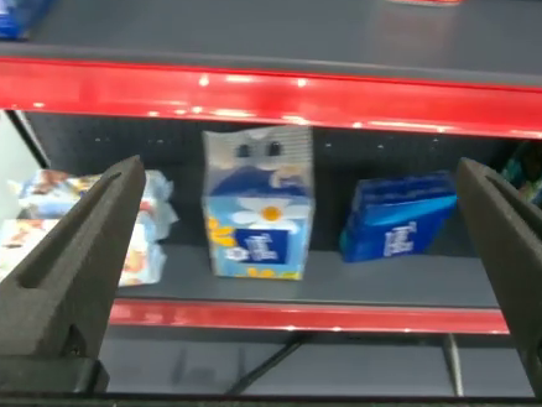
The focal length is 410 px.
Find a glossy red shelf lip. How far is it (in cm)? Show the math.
Position in the image: (113, 89)
Edge pixels: (267, 121), (269, 72)
Size in the image = √((269 − 267)² + (121 − 72)²) = 49 px
Actual size ≈ 3.7 cm
Depth = focal length × actual size / size in the image = 410 × 3.7 / 49 = 31.0 cm
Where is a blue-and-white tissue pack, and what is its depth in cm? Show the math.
Position in the image: (259, 201)
Edge pixels: (203, 202), (313, 202)
Size in the image = 313 − 203 = 110 px
Actual size ≈ 13.7 cm
Depth = focal length × actual size / size in the image = 410 × 13.7 / 110 = 51.1 cm
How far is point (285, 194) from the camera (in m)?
0.51
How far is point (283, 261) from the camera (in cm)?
60.7
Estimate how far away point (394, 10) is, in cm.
38.2
